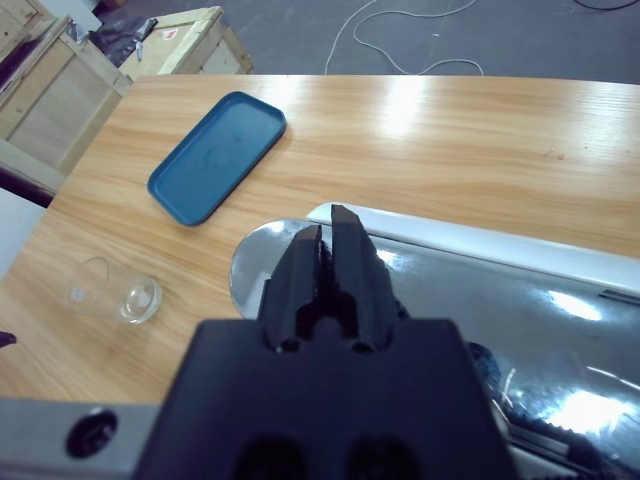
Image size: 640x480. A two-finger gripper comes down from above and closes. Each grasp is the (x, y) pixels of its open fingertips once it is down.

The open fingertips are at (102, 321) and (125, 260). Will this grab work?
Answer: Yes

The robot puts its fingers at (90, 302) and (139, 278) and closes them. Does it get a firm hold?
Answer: No

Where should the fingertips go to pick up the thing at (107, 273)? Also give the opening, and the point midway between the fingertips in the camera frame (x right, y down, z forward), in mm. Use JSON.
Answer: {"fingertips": [[98, 323], [124, 258]], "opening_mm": 90, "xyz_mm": [-294, 50, 401]}

